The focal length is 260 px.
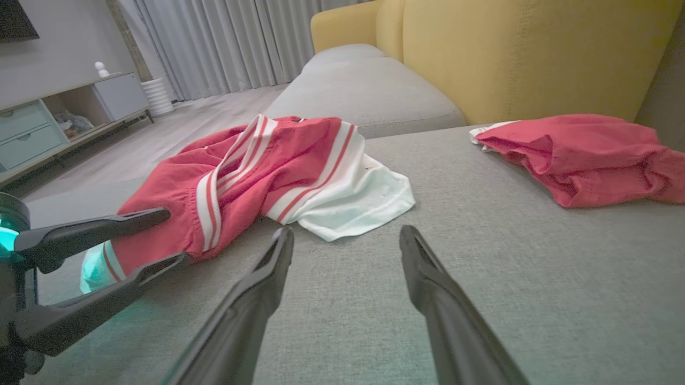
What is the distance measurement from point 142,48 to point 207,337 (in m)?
4.23

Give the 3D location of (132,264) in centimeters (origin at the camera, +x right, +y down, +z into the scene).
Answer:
(-14.4, 3.5, 17.6)

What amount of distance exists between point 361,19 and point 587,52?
8.126 feet

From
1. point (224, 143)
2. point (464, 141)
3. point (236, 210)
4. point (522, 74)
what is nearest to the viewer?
point (236, 210)

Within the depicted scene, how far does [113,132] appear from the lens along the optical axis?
2605 mm

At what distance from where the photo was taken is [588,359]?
13.2 cm

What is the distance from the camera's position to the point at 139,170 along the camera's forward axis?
5.215 ft

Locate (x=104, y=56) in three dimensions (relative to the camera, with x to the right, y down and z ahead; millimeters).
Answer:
(-2386, -1572, 2505)

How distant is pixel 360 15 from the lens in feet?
7.81

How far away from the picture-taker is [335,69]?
113.1cm

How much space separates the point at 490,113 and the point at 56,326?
0.69 metres

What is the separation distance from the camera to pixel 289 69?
339.1cm

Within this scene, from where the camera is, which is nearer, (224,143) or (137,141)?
(224,143)

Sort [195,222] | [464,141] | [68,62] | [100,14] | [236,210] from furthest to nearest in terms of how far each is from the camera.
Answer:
[100,14], [68,62], [464,141], [236,210], [195,222]

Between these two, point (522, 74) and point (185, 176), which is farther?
point (522, 74)

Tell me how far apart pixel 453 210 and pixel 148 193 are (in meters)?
0.25

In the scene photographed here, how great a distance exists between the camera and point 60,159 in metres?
1.99

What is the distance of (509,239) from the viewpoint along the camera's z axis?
19.9 centimetres

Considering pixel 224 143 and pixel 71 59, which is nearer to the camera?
pixel 224 143

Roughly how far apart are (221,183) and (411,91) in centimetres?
63.3

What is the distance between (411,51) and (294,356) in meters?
1.40

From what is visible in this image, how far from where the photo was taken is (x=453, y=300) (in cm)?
7.2

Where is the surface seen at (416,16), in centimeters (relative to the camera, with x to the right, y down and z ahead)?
(30.5, -82.4, 107.6)
